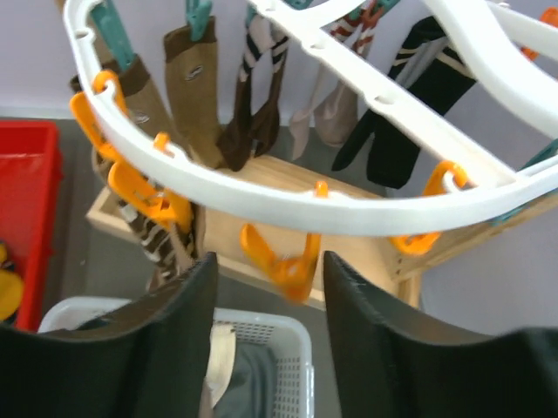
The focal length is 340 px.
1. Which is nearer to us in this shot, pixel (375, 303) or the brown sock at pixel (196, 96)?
That would be pixel (375, 303).
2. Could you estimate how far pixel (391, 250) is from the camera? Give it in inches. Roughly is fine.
Pixel (391, 250) sits about 26 inches away.
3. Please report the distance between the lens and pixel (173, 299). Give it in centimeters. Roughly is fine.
Maybe 9 centimeters.
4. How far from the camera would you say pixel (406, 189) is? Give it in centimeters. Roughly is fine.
About 74 centimeters.
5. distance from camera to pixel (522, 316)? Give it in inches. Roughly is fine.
19 inches from the camera.
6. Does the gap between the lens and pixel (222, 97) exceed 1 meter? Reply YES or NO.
NO
